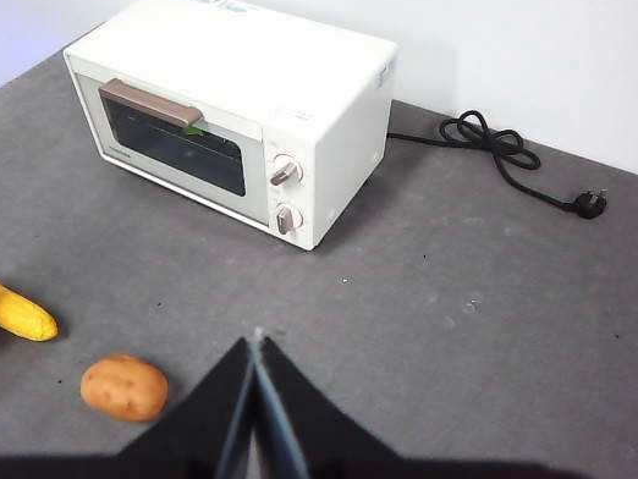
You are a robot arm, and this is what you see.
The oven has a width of 26.4 cm.
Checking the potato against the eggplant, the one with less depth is the potato.
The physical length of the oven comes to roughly 42.6 cm.
